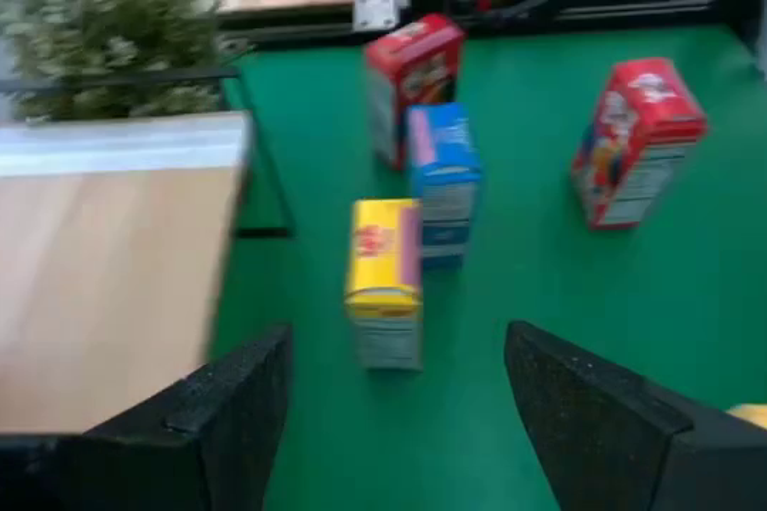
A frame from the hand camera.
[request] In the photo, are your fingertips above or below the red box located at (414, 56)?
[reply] Below
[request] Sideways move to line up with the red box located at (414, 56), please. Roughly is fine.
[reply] Right: 0.03 meters
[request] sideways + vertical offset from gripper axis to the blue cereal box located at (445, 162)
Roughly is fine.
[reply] Right: 0.05 meters, then up: 0.01 meters
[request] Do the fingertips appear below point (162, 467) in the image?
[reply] No
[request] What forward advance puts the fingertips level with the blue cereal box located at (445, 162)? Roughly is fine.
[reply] 0.21 meters
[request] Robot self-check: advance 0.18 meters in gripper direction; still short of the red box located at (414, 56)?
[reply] Yes
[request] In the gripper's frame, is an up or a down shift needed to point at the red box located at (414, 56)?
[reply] Up
